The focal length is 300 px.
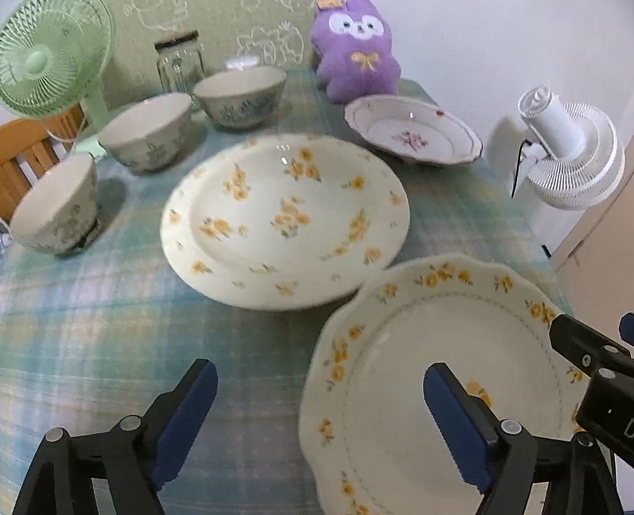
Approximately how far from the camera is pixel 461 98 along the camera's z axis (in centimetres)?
57.0

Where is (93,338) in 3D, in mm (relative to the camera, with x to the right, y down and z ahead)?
(-194, 65, 196)

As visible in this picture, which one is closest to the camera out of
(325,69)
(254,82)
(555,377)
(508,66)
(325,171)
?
(555,377)

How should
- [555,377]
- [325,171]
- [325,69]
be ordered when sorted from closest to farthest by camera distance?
1. [555,377]
2. [325,171]
3. [325,69]

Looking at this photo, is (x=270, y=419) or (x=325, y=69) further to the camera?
(x=325, y=69)

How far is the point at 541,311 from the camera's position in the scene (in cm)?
18.0

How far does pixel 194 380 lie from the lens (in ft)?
0.290

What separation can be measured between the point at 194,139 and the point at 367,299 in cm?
33.8

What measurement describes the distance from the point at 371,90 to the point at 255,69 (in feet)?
0.592

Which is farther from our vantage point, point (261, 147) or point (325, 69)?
point (325, 69)

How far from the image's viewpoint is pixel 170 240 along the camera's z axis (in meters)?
0.214

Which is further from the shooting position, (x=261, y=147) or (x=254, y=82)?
(x=254, y=82)

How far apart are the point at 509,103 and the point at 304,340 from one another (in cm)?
76.5

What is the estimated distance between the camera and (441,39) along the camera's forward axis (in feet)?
1.492

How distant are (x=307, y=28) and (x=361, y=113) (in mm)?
270

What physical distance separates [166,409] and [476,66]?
0.756 m

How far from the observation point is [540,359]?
170 mm

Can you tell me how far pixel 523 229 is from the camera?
10.69 inches

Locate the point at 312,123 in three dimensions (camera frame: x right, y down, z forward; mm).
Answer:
(-6, -188, 384)

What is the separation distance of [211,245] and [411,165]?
24.0 centimetres

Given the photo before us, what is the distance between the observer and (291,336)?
0.669ft

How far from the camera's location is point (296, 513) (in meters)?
0.131

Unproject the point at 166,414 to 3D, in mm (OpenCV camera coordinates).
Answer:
(-44, 44, 69)
